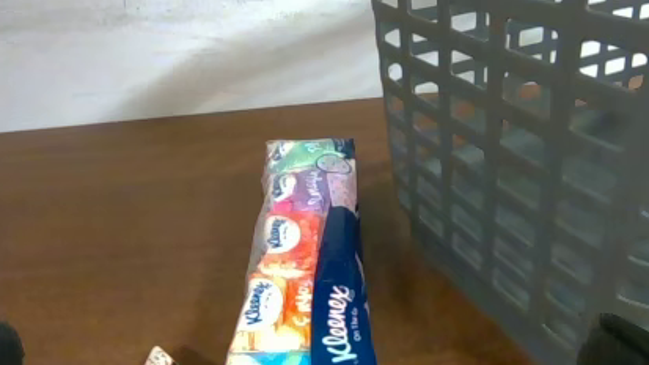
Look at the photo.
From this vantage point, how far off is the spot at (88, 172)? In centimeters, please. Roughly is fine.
Roughly 52 cm

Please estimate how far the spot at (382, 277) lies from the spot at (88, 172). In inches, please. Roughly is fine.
Roughly 13 in

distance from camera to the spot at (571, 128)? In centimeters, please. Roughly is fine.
Roughly 19 cm

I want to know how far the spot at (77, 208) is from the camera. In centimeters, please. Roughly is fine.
Roughly 46 cm

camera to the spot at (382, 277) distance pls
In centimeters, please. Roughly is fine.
Roughly 36 cm

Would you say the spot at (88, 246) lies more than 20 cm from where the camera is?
Yep

